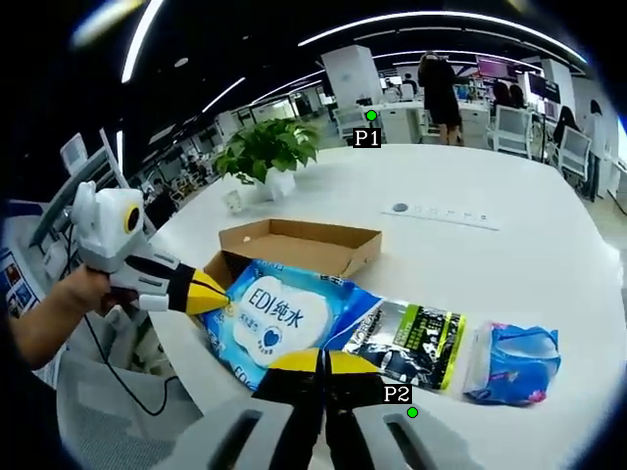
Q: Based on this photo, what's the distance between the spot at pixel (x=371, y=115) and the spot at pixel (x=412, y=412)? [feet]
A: It's about 11.9 ft.
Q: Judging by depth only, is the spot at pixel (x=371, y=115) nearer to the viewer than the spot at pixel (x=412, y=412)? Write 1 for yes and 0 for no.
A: 0
